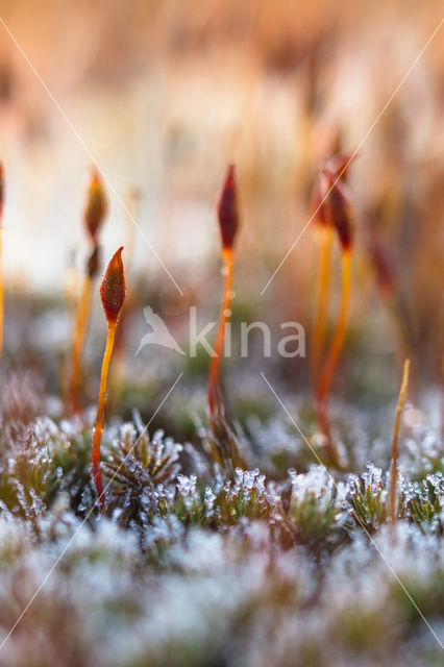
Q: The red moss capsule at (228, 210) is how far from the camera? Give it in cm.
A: 5.5cm
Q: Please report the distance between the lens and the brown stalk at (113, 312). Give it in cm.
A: 4.9cm
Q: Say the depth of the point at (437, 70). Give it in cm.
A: 8.2cm
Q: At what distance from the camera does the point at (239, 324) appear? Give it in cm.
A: 8.1cm
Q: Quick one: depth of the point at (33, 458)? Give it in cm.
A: 5.0cm
